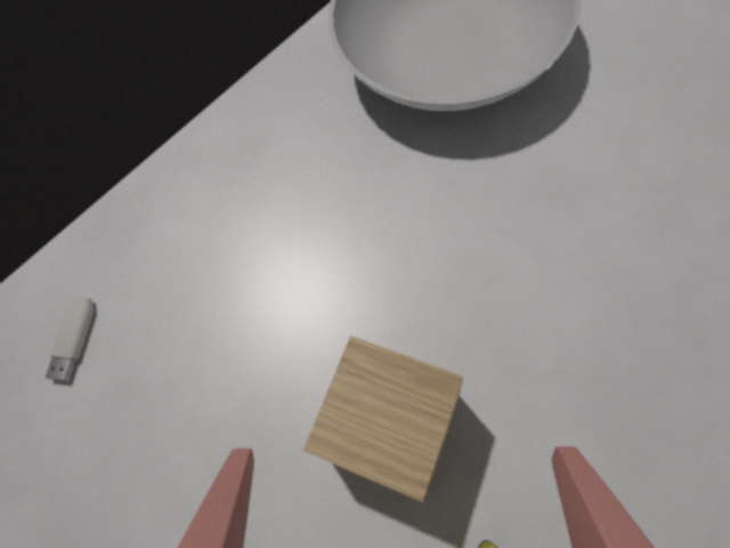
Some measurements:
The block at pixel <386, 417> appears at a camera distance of 21 cm.
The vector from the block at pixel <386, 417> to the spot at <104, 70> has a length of 55 cm.
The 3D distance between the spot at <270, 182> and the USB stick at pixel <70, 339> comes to 15 cm.
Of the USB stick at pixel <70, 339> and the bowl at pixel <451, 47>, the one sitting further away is the bowl.
